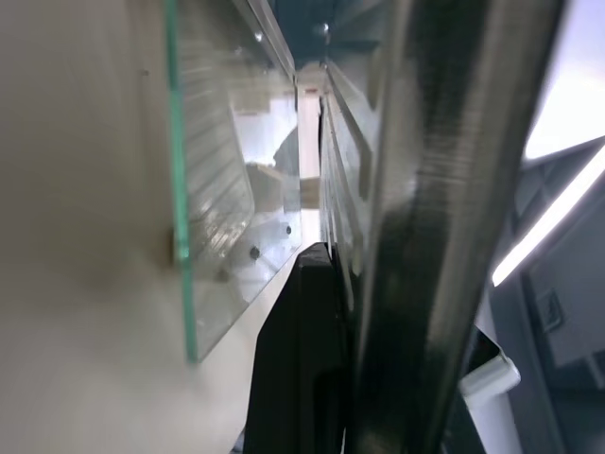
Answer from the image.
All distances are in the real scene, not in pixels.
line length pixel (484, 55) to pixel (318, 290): 0.044 m
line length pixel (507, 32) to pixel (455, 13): 0.006 m
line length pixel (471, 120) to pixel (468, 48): 0.008 m
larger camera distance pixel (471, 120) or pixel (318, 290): Pixel (318, 290)
